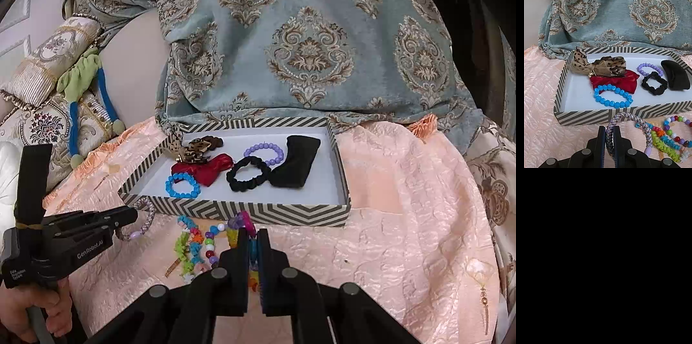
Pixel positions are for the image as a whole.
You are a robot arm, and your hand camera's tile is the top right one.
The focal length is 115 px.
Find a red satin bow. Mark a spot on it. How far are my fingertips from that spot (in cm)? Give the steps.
Where the fingertips would meet: pixel (609, 129), depth ~ 13.1 cm
Red satin bow: pixel (619, 82), depth ~ 23.0 cm
Forward = object depth - fingertip depth = 23.0 - 13.1 = 9.9 cm
Right of the fingertips ~ 2.0 cm
Down from the fingertips ~ -7.1 cm
Total distance = sqrt(forward**2 + right**2 + down**2) = sqrt(9.9**2 + 2.0**2 + (-7.1)**2) = 12.3 cm
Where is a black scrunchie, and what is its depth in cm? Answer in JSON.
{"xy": [655, 83], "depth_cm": 25.6}
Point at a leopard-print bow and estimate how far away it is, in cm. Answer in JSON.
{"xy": [598, 66], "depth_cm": 23.8}
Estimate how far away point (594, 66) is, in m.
0.247
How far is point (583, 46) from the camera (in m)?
0.379
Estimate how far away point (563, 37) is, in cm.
37.2
